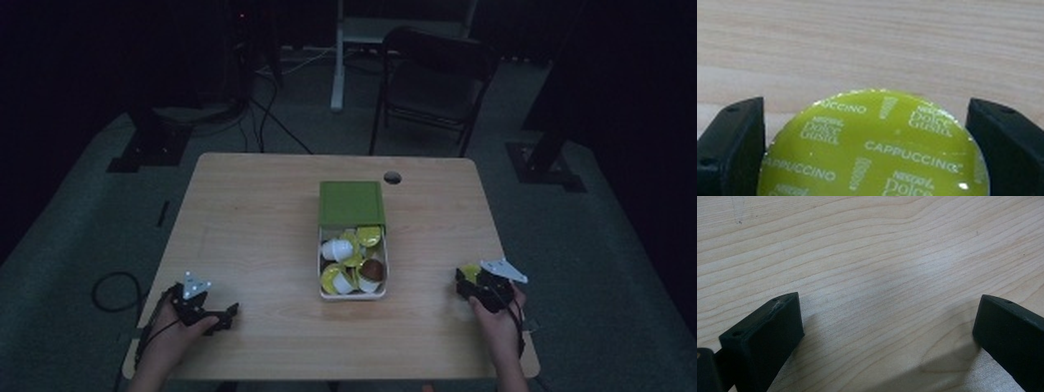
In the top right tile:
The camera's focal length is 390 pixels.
[request] I'd like the distance from the camera to the yellow-green coffee capsule at column 874, row 188.
[reply] 2.9 inches
[request] What's the depth to the spot at column 983, row 60?
[reply] 6.9 inches
[request] depth check: the spot at column 974, row 7 vs the spot at column 753, row 85, which is farther
[reply] the spot at column 974, row 7
[request] Taking depth into account, what's the distance between the spot at column 983, row 60 and the yellow-green coffee capsule at column 874, row 188?
[reply] 4.6 inches
[request] How far apart are the spot at column 789, row 184 and the spot at column 974, row 7 in real space, point to point?
[reply] 5.8 inches
[request] I want to know how far the spot at column 920, row 151 is from the camera.
[reply] 3.1 inches
